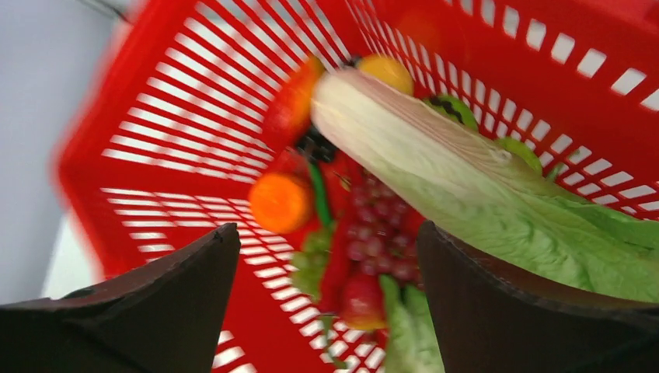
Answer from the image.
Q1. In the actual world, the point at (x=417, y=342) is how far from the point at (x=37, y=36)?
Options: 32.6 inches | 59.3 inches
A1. 32.6 inches

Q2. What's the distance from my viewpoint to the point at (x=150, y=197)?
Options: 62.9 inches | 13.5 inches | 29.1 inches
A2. 13.5 inches

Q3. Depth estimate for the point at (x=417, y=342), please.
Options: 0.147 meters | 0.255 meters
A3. 0.255 meters

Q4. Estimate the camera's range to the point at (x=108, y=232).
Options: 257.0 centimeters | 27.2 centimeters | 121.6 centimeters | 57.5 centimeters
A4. 27.2 centimeters

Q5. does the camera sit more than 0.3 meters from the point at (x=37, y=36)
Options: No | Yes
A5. Yes

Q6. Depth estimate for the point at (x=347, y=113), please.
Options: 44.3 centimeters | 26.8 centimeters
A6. 26.8 centimeters

